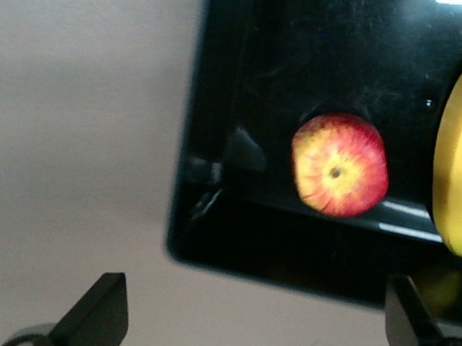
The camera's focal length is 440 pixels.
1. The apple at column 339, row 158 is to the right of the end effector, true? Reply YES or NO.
YES
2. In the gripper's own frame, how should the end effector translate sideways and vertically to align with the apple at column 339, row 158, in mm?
right 47 mm and up 34 mm
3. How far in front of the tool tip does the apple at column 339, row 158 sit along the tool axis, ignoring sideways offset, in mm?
128 mm
